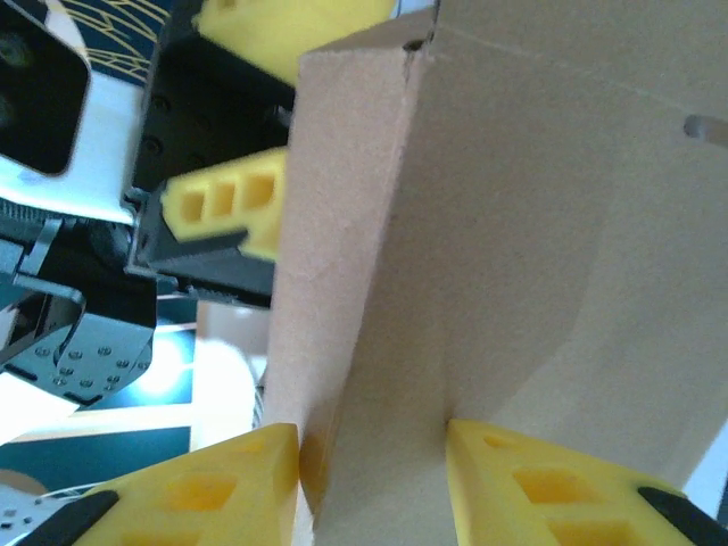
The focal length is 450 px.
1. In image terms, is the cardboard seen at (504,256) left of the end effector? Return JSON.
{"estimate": false}
